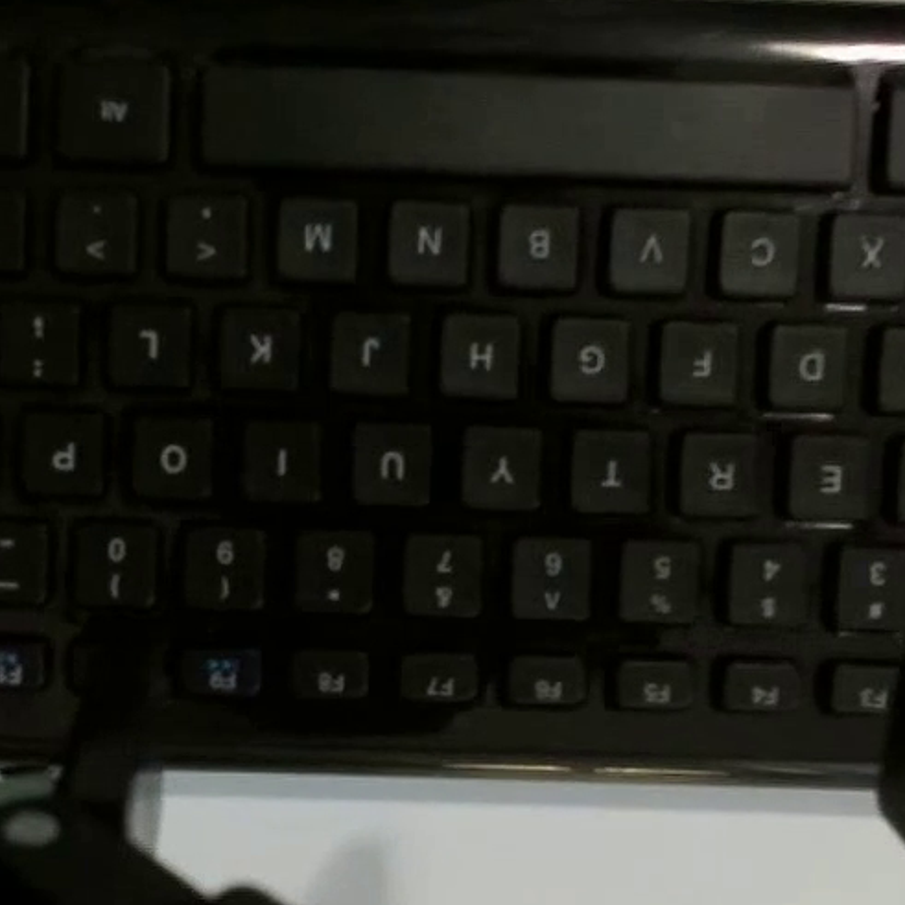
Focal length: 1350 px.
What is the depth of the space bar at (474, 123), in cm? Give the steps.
Physical size ≈ 11.1 cm
Edges: (201, 114), (855, 137)
Apparent size = √((855 − 201)² + (137 − 114)²) = 654 px
Depth = focal length × physical size ÷ apparent size = 1350 × 11.1 ÷ 654 = 22.9 cm
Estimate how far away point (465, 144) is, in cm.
22.9
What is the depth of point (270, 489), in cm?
23.4
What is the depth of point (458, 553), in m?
0.235
